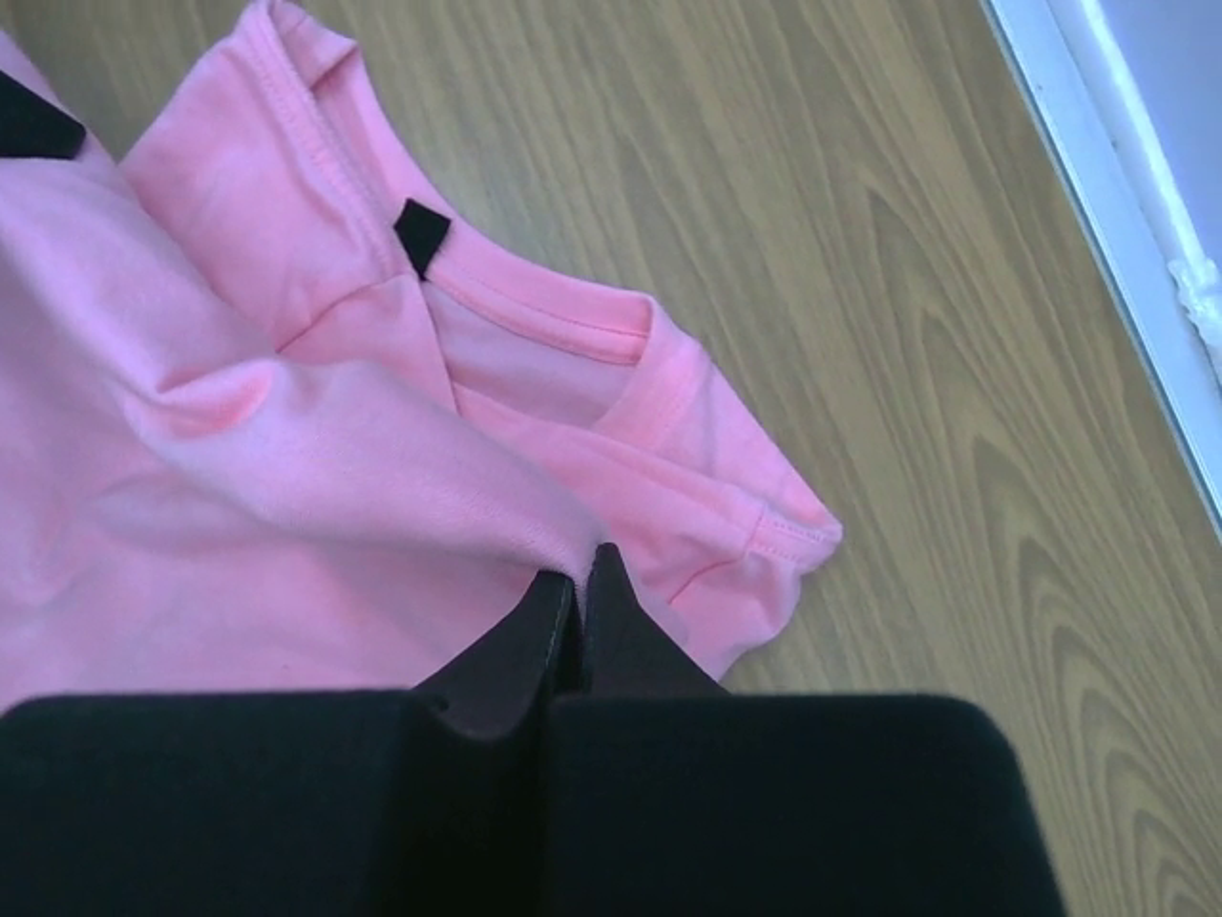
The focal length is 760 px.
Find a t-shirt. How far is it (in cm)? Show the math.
Pixel: (273, 167)
Edge pixels: (184, 84), (792, 607)
Apparent span = √((792 - 184)² + (607 - 84)²) = 802 px
True span ≈ 24.5 cm
Depth = focal length × true span / apparent span = 760 × 24.5 / 802 = 23.2 cm
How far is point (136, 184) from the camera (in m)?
0.222
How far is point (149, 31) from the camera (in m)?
0.250
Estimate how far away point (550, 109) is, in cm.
25.4
